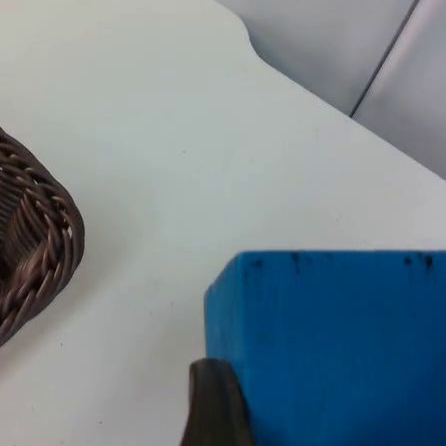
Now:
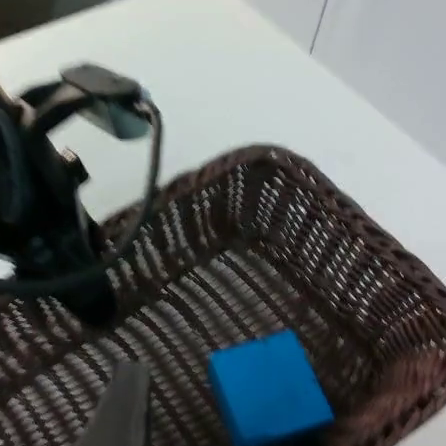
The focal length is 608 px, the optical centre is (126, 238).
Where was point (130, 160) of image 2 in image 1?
out of view
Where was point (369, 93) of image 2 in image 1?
out of view
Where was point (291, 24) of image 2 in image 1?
out of view
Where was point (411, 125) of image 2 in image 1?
out of view
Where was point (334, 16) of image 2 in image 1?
out of view
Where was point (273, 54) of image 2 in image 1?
out of view
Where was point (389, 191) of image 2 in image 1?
[135, 27]
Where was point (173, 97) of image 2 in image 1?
out of view
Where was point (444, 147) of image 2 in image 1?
out of view
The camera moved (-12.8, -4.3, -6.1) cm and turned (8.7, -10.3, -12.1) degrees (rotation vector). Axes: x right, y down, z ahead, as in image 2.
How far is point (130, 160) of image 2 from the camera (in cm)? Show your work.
Same point in image 1: out of view, so can't triangulate
Estimated depth ~ 64.5 cm
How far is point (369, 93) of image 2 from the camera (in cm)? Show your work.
Same point in image 1: out of view, so can't triangulate
Estimated depth ~ 69.9 cm
